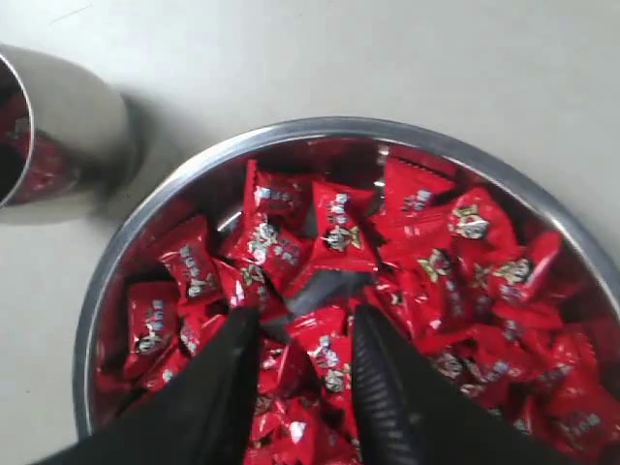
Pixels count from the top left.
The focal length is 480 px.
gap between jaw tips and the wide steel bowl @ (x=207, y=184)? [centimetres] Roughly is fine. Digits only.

10

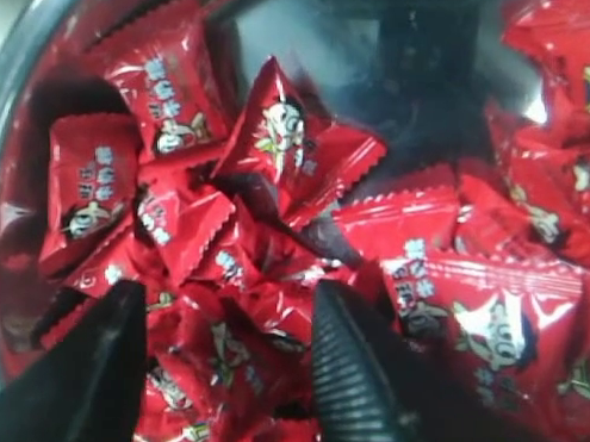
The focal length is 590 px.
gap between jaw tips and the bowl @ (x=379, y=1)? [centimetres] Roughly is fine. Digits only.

8

